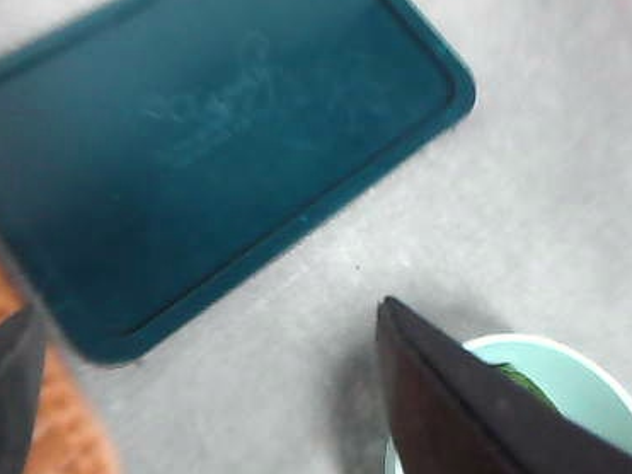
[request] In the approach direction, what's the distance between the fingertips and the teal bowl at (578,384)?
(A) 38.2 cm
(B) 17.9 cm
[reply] (B) 17.9 cm
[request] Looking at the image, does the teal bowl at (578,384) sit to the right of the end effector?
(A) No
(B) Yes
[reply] (B) Yes
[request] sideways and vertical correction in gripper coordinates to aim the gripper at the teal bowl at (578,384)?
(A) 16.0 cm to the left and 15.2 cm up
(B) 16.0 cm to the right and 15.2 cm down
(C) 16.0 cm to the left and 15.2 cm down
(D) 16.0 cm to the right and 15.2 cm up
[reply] (B) 16.0 cm to the right and 15.2 cm down
